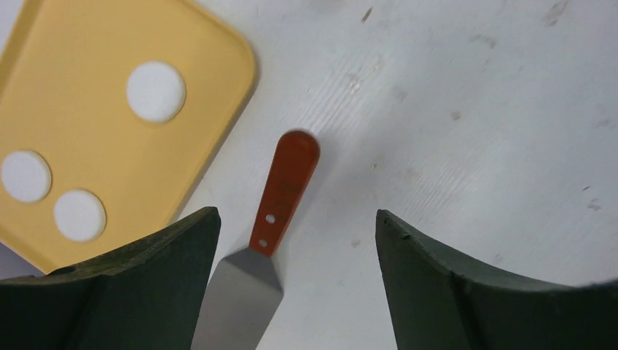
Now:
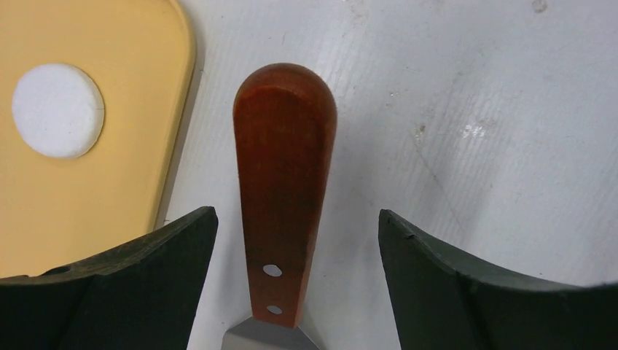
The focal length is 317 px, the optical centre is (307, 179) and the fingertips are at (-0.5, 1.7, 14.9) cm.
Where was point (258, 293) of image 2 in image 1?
[257, 231]
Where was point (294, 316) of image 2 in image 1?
[273, 248]
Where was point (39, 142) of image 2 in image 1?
[138, 108]
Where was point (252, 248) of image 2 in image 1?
[264, 203]
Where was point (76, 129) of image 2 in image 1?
[164, 106]
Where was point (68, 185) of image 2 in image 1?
[146, 138]
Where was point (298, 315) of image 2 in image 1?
[275, 249]
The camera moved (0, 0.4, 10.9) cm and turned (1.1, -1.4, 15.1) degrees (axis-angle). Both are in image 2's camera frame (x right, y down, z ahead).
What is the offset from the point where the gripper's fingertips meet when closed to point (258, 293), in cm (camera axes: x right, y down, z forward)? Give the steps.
In image 1: (257, 231)
Lens distortion: small
Without the rotation = (257, 231) rotated by (-1.1, 1.4, -15.1) degrees = (281, 247)
Shift in y = 247 - 293 = -46 px
Pixels from centre = 247 - 179 = 68 px
Depth = (focal length * move down - pixels from centre * move ahead) / shift = (317 * 0.4 - 68 * 10.9) / (-46) = (126.8 - 741.2) / (-46) = -614.4 / (-46) = 13.4 cm
Right of the camera = (x - centre x) * depth / focal length = (258 - 307) * 13.4 / 317 = -2.1 cm
Down from the camera = (y - centre y) * depth / focal length = (293 - 179) * 13.4 / 317 = 4.8 cm
Offset = (right, down, depth) - fingertips = (-2.1, 4.8, 13.4) - (-0.5, 1.7, 14.9) = (-1.6, 3.1, -1.5) cm
Between the fingers? maybe
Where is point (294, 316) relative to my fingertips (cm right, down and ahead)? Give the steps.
In image 1: (273, 248)
Lens distortion: small
Without the rotation = (273, 248) rotated by (-1.1, 1.4, -15.1) degrees = (301, 260)
Shift in y = 260 - 316 = -56 px
Pixels from centre = 260 - 179 = 81 px
Depth = (focal length * move down - pixels from centre * move ahead) / shift = (317 * 0.4 - 81 * 10.9) / (-56) = (126.8 - 882.9) / (-56) = -756.1 / (-56) = 13.5 cm
Right of the camera = (x - centre x) * depth / focal length = (294 - 307) * 13.5 / 317 = -0.6 cm
Down from the camera = (y - centre y) * depth / focal length = (316 - 179) * 13.5 / 317 = 5.8 cm
Offset = (right, down, depth) - fingertips = (-0.6, 5.8, 13.5) - (-0.5, 1.7, 14.9) = (-0.1, 4.1, -1.4) cm
Between the fingers? maybe
